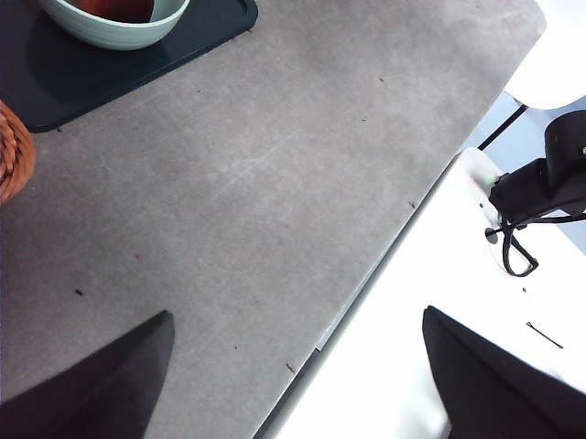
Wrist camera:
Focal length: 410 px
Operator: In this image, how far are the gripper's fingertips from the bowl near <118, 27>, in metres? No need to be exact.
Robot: I'd put it at 0.27 m.
